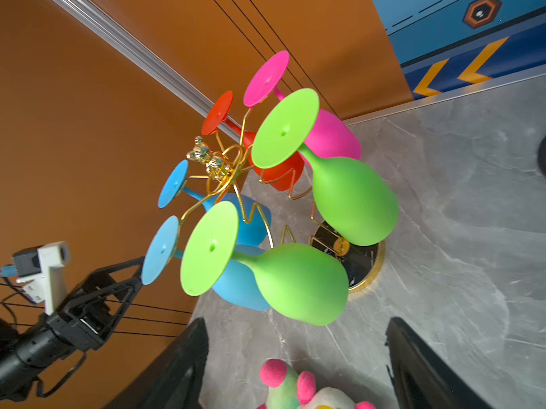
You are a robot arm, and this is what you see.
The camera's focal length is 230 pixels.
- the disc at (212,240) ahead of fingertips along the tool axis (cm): 10
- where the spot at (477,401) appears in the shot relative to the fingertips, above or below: below
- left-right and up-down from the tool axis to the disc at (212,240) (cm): 7 left, 3 down
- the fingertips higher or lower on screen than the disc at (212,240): lower
